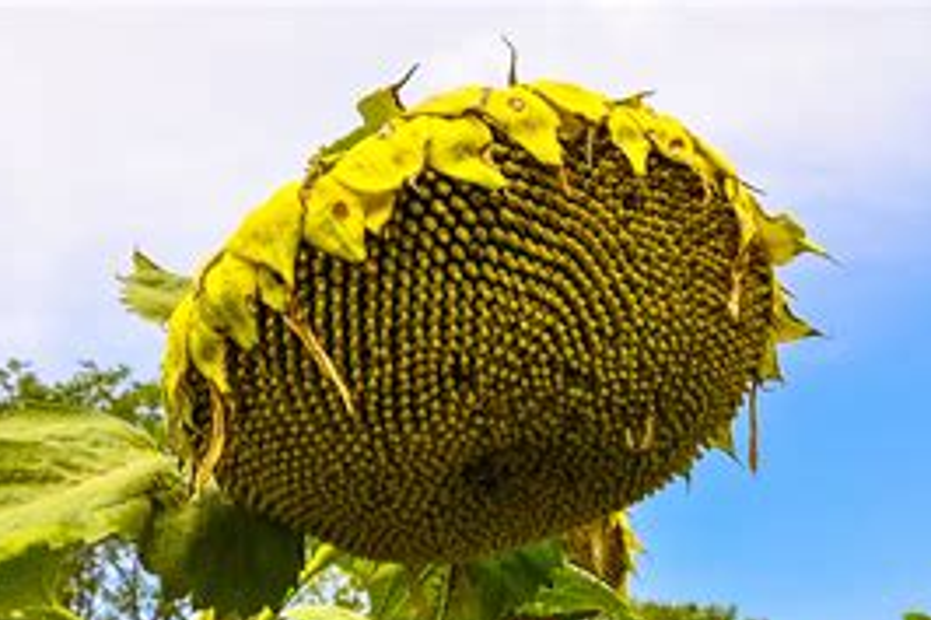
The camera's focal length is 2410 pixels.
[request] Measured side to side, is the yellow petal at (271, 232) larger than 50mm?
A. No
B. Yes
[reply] A. No
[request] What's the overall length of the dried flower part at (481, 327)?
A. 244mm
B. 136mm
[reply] A. 244mm
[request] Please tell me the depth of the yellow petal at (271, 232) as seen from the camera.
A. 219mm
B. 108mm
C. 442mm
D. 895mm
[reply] D. 895mm
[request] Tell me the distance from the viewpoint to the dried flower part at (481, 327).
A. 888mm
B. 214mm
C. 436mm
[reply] A. 888mm
